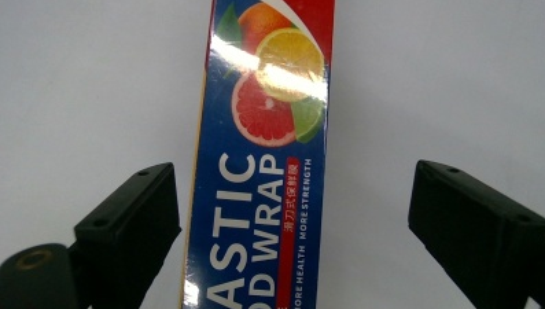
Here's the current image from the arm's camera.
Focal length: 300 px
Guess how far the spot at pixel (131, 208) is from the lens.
It's about 7.0 centimetres away.

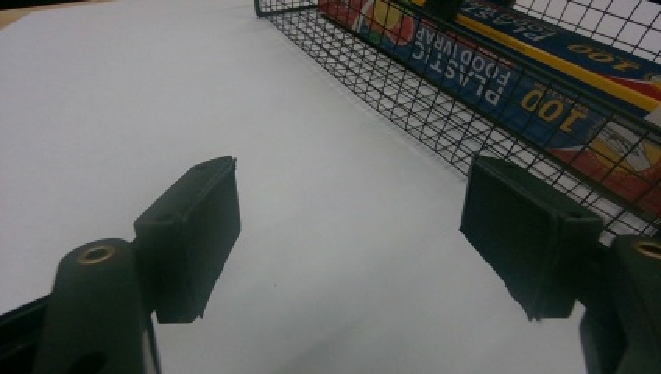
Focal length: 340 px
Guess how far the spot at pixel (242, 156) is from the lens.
It's about 21.0 centimetres away.

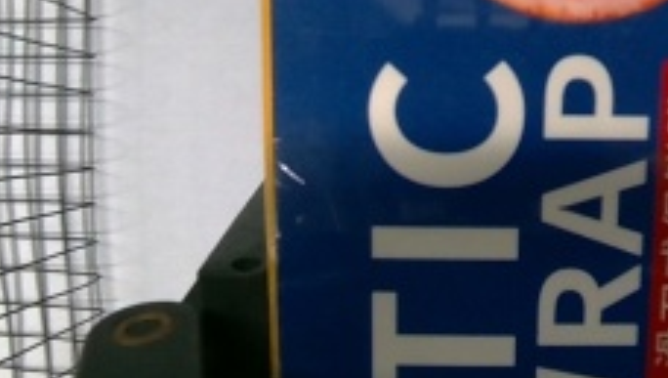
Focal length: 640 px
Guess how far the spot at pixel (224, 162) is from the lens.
It's about 24.3 centimetres away.

